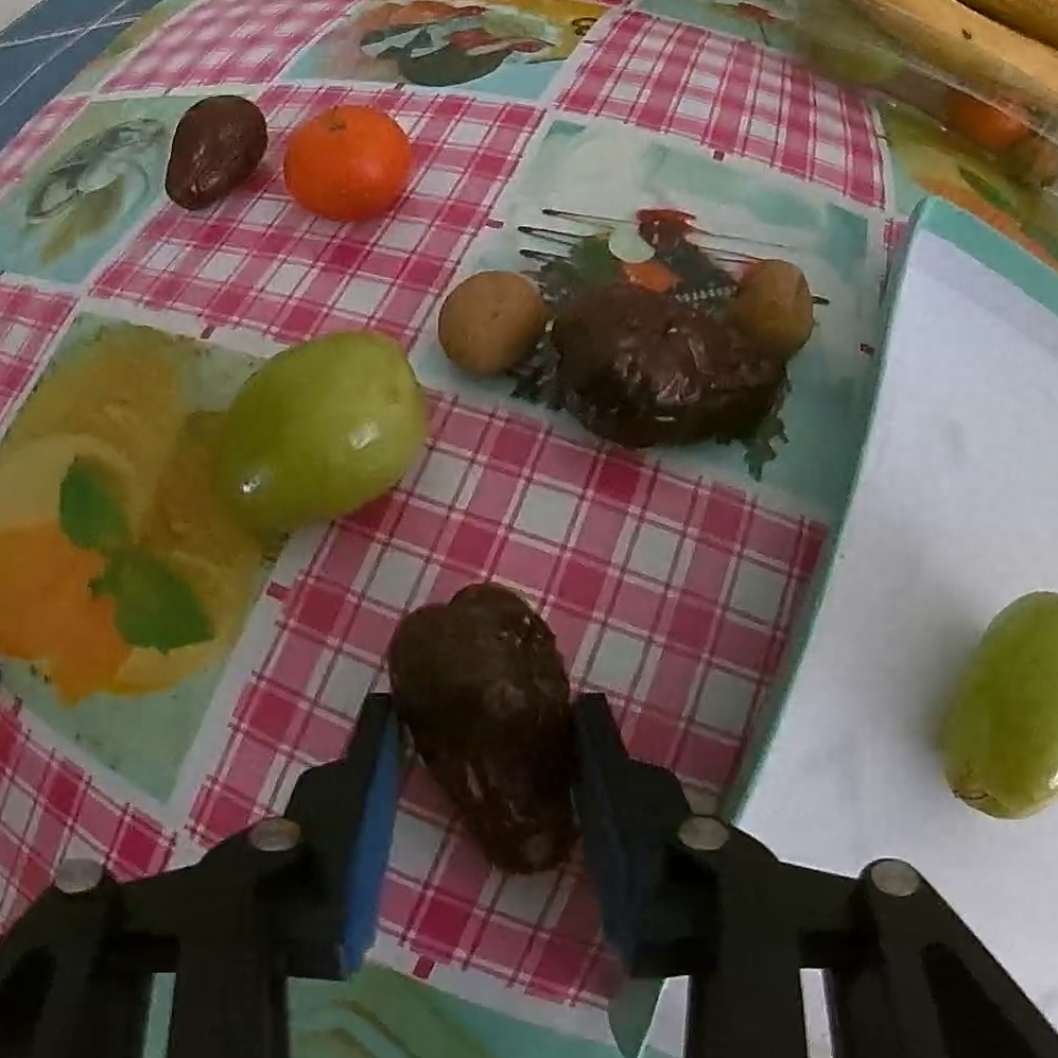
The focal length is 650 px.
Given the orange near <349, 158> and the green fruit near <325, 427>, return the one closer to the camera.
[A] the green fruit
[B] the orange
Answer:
A
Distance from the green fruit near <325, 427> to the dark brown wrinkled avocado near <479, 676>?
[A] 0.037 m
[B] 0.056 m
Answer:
B
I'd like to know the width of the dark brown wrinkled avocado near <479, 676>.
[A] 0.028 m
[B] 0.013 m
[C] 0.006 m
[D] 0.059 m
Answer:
A
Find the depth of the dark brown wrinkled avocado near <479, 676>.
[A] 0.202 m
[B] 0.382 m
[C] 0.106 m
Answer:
C
